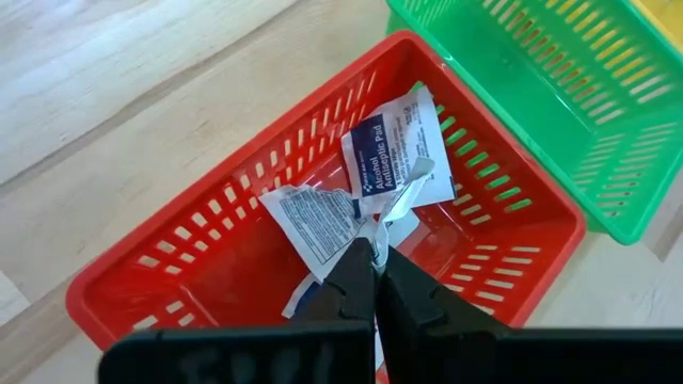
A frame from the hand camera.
- If I'm looking through this camera, how far away is the point at 153,319?
- Roughly 12.4 cm
- Give me the range from the camera to the point at 291,147.
- Roughly 13.9 cm
- Is the camera closer to the point at 649,358 than to the point at 82,253? (Y/N)
- Y
- Please tell me the depth of the point at 280,291 as seen from the camera.
- Roughly 16.1 cm
- Guess how far the point at 366,222 is from the lens.
- Roughly 16.7 cm
- Guess how far the point at 129,120 is from the lens.
- Roughly 16.0 cm
- How far do you reckon the point at 129,120 is from the point at 366,222?
- Roughly 12.1 cm
